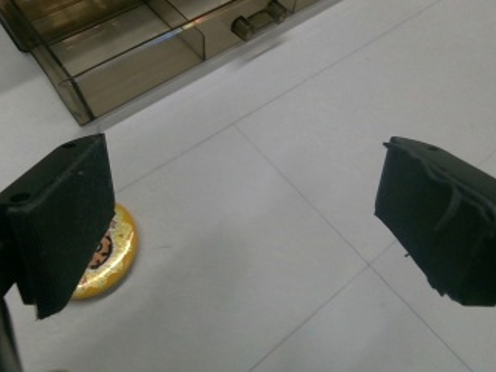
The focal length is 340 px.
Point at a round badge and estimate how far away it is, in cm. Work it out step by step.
Location: (110, 264)
Endpoints: (95, 294), (131, 219)
Apparent size = sqrt((131 - 95)^2 + (294 - 219)^2) = 83 px
Physical size ≈ 3.3 cm
Distance from the camera = focal length * physical size / apparent size = 340 * 3.3 / 83 = 13.5 cm
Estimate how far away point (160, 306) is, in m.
0.132
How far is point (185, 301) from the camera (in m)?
0.133
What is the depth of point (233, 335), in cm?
12.7
